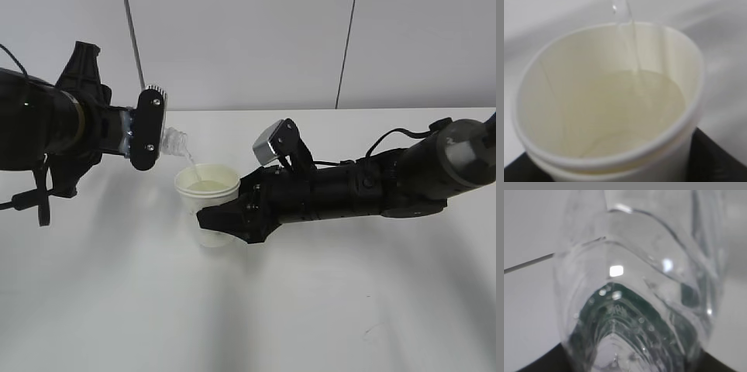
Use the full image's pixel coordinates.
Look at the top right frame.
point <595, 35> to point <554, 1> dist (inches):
17
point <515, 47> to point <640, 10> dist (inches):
8
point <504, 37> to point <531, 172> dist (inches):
17
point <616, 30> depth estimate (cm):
12
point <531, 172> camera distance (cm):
8
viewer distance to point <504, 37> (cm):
45
